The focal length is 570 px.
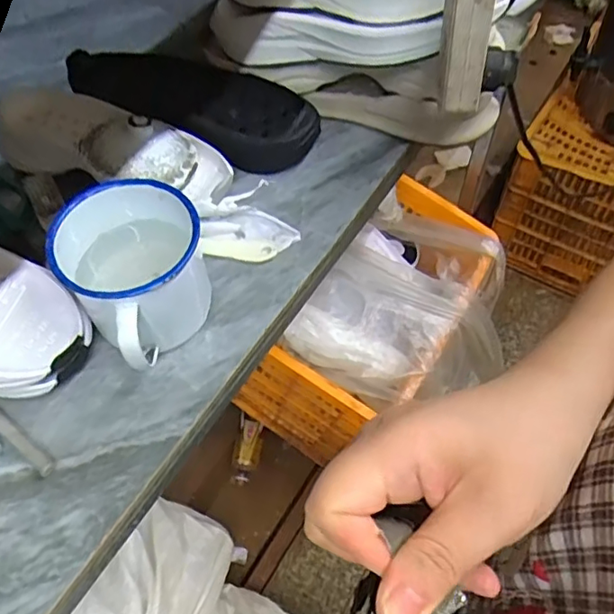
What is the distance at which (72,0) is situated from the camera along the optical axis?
727mm

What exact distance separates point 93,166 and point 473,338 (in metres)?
0.75

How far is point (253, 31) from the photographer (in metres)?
0.55

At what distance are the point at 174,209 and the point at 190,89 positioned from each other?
0.22 meters

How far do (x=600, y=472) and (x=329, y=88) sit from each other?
47.3cm

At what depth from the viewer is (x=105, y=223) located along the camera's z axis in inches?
16.79

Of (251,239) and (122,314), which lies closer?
(122,314)

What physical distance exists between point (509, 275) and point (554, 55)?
1.00 meters

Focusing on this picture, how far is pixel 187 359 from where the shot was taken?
46.1 centimetres

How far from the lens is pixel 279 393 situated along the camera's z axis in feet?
3.45

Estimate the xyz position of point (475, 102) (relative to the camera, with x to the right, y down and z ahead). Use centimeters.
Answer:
(13.7, -16.6, 46.2)

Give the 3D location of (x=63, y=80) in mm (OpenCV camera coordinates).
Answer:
(-256, -238, 600)

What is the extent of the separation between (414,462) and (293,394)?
0.83m

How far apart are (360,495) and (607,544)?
9.3 cm

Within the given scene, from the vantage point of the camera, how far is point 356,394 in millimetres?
919

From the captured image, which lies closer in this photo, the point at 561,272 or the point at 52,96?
the point at 52,96

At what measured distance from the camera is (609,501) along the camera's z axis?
0.21m

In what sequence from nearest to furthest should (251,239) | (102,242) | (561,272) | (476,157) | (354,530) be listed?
(354,530), (102,242), (251,239), (476,157), (561,272)

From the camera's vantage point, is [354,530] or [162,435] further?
[162,435]

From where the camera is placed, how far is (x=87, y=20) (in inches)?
28.63

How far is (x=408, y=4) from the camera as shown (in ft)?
1.59

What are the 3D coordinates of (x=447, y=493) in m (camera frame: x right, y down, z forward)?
(0.050, 0.067, 0.204)

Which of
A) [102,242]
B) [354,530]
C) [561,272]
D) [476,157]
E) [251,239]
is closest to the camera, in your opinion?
[354,530]
